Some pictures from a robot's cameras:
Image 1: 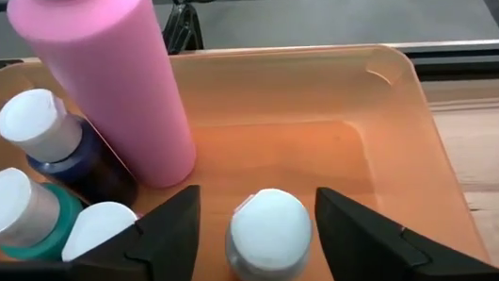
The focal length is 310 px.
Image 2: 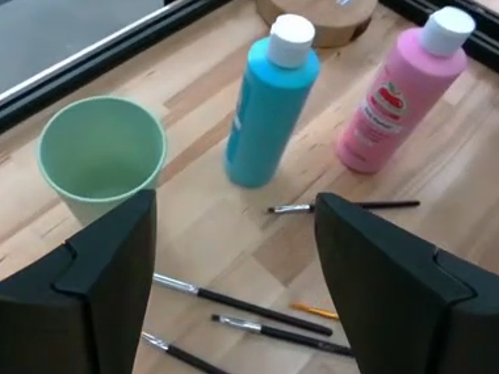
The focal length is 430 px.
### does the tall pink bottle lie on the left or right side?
right

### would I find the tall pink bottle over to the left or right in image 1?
left

